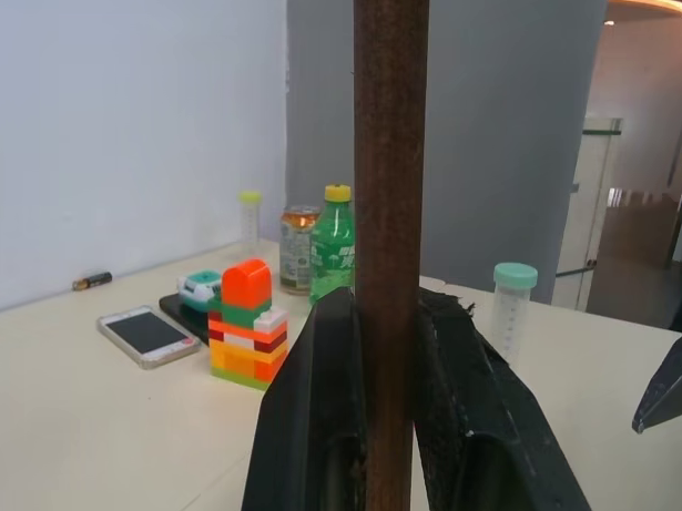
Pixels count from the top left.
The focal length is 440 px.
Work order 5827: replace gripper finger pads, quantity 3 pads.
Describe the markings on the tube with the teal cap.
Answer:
The clear tube has faint printed graduation marks along its side.
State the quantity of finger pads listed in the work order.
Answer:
The work order lists 3 pads.
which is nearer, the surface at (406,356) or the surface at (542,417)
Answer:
The surface at (542,417)
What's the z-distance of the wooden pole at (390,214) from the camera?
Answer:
About 7.8 cm
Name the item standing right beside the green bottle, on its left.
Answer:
An orange and silver can
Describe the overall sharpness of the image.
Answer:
Slightly soft and grainy
